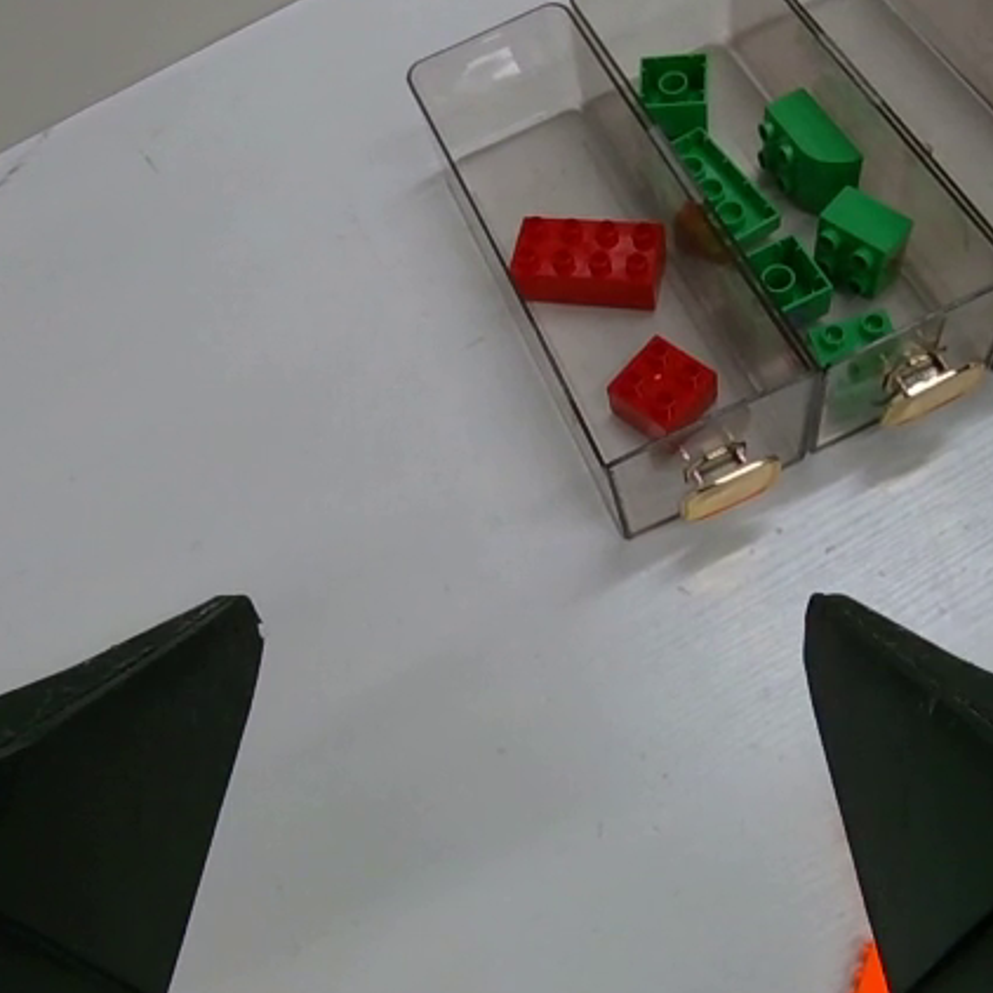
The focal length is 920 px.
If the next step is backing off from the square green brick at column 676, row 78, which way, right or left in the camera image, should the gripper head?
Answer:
Left
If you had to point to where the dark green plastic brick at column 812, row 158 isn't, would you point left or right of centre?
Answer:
Left
